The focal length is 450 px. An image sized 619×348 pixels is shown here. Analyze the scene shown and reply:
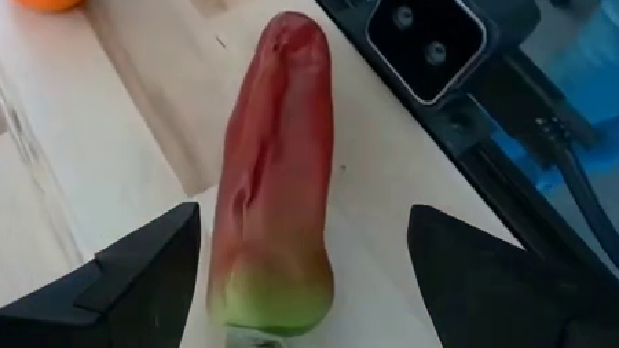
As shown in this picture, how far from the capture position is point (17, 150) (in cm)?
15.0

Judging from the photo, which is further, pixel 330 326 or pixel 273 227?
pixel 330 326

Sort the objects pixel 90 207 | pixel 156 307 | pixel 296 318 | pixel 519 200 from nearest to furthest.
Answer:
pixel 156 307 → pixel 296 318 → pixel 90 207 → pixel 519 200

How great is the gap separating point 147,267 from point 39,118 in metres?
0.119

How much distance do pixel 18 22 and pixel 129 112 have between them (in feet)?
0.214

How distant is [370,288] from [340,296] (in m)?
0.011

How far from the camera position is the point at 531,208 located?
17.6cm

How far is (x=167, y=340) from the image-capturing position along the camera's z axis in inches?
3.23

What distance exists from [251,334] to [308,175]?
0.153 ft

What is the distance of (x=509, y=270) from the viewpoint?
0.248ft

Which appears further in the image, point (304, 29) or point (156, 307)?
point (304, 29)

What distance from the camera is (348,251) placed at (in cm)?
15.8

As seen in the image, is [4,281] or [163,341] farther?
[4,281]

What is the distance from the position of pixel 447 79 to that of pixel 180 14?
0.113 meters

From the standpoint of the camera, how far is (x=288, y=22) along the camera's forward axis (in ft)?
0.534

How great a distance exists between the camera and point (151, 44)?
17.7 cm

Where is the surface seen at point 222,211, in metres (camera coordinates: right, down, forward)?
(-0.026, 0.011, 0.133)

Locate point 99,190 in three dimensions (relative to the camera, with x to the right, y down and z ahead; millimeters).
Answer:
(-73, 6, 150)

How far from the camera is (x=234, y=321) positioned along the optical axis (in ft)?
0.387

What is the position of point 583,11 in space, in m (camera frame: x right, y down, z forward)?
(0.815, -0.486, 1.361)

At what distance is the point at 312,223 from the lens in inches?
5.03

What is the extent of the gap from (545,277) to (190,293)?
6.8 centimetres

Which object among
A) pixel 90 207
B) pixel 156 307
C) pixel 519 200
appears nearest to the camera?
pixel 156 307
